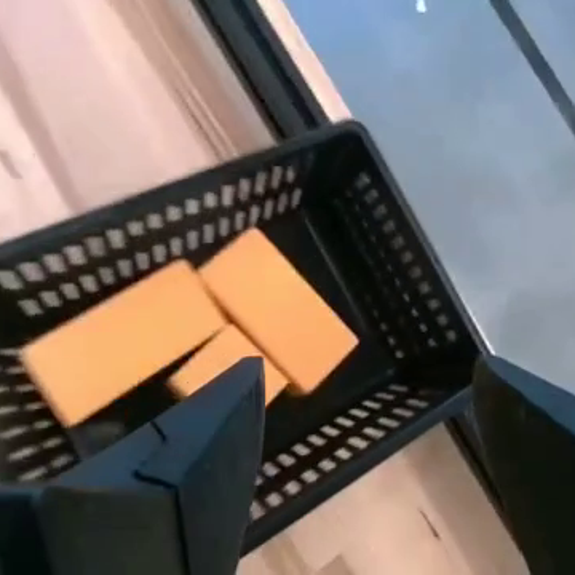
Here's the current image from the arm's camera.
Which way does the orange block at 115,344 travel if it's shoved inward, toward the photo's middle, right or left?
Right
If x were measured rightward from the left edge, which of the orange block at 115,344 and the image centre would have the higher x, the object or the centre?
The centre
